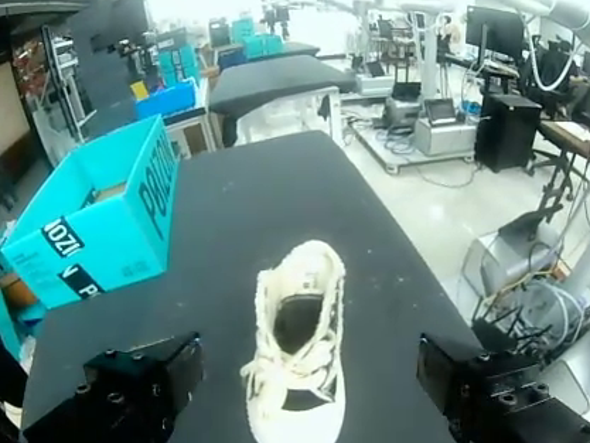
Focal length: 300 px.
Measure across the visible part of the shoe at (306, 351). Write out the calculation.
True size ≈ 7.4 cm
Edge pixels: (256, 351), (340, 351)
Apparent size = 340 − 256 = 84 px
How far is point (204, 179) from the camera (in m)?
0.65
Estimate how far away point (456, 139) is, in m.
1.91
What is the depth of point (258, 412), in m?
0.23
